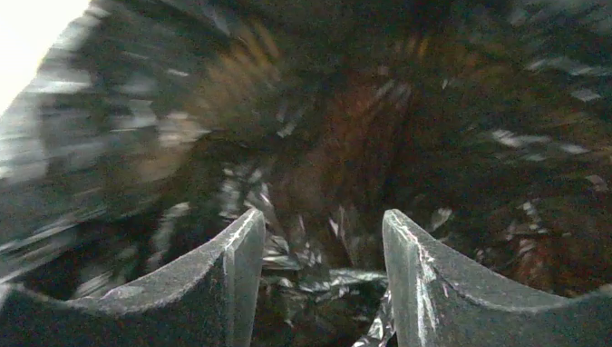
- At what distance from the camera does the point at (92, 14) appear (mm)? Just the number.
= 107
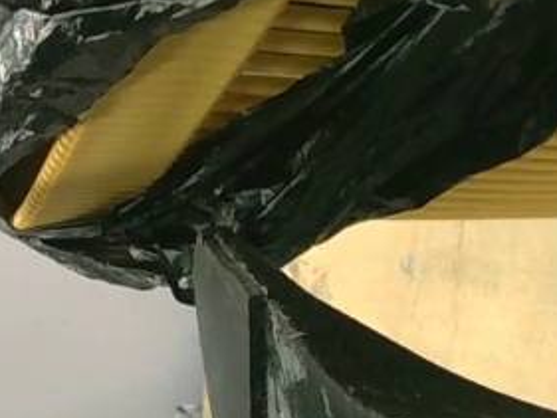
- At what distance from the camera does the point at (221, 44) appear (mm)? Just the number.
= 128
